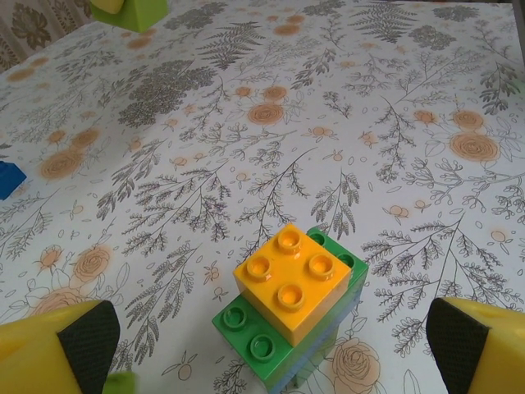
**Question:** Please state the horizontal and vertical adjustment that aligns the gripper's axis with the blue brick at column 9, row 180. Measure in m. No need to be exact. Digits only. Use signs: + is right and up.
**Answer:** [-0.25, -0.05]

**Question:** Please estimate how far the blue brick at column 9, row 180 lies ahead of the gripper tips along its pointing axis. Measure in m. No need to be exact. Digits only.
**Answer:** 0.21

